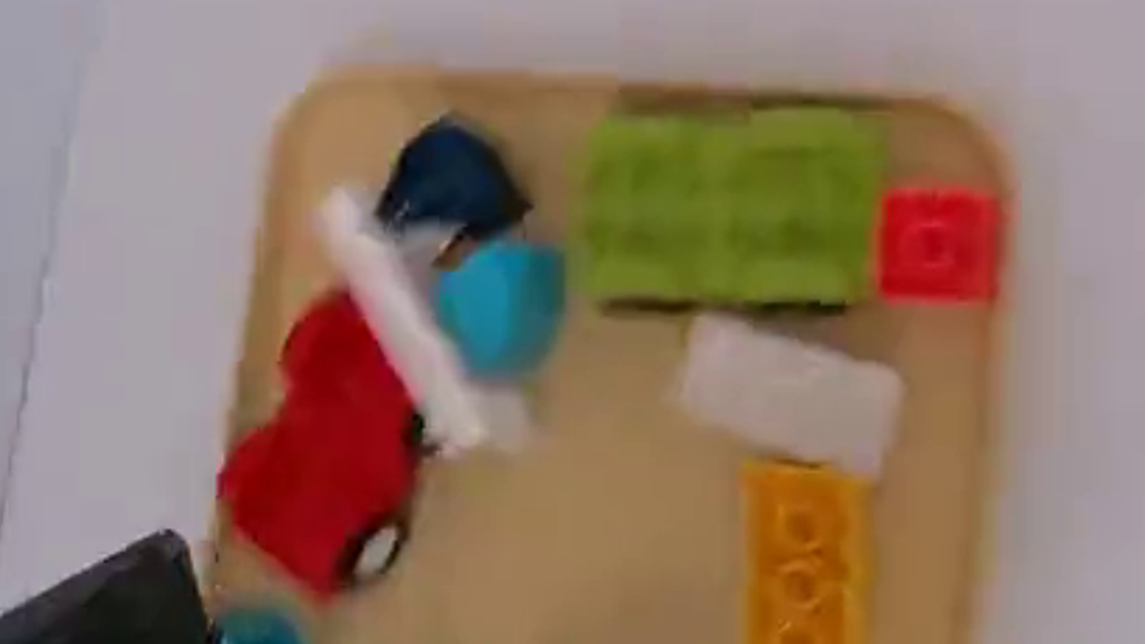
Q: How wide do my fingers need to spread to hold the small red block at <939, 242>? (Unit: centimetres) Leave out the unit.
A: 3.5
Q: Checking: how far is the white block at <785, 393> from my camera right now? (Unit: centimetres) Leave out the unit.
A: 32.1
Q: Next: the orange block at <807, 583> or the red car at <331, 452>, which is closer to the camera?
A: orange block
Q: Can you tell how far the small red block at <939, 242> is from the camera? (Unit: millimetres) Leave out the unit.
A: 304
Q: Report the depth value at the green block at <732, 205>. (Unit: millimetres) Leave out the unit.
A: 322
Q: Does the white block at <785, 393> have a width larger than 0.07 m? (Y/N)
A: N
